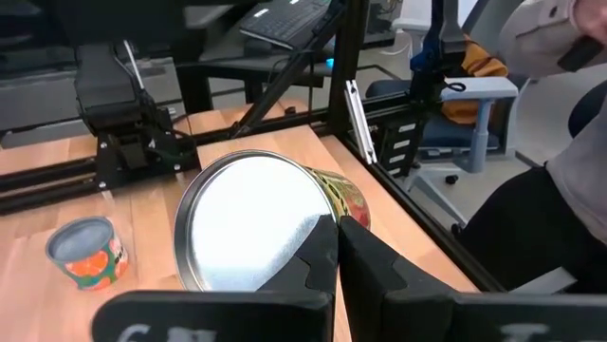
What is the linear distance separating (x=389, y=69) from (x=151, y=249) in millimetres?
2991

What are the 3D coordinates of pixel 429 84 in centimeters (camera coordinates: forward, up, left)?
(67.0, 19.7, -26.9)

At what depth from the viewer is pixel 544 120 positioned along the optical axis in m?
2.306

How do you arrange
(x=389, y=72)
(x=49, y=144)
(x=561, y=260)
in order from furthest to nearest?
(x=389, y=72)
(x=561, y=260)
(x=49, y=144)

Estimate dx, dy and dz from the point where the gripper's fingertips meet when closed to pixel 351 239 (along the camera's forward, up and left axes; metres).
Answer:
(-0.025, 0.001, -0.002)

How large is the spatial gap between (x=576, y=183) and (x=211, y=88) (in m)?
0.857

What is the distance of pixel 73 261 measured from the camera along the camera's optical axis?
0.317 meters

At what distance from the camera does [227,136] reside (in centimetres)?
55.3

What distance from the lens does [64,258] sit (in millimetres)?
320

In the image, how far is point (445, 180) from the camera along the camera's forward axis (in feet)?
5.809

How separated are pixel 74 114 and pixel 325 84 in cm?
219.1

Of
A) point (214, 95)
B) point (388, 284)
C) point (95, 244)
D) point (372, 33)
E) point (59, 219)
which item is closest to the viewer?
point (388, 284)

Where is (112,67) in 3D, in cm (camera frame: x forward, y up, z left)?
(38.4, 13.4, 24.5)

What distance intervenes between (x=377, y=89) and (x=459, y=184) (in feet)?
2.578

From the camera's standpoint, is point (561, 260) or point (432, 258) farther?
point (561, 260)

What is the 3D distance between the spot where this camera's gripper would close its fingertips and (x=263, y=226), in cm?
3.0

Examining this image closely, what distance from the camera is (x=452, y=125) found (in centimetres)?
118.0

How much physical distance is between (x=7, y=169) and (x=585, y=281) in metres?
1.036

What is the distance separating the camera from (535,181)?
69.7 centimetres

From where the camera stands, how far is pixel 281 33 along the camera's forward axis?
2.448 ft

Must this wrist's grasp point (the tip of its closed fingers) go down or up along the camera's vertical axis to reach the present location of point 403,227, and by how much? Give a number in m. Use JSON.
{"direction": "down", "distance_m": 0.059}

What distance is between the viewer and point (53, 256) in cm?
31.8

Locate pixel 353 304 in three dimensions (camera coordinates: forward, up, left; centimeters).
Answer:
(8.1, -3.4, -1.2)

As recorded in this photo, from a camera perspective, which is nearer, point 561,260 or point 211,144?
point 211,144

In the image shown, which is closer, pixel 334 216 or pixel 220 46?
pixel 334 216

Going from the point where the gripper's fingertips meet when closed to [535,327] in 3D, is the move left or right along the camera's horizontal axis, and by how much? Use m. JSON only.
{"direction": "right", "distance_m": 0.017}

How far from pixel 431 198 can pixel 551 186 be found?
875 millimetres
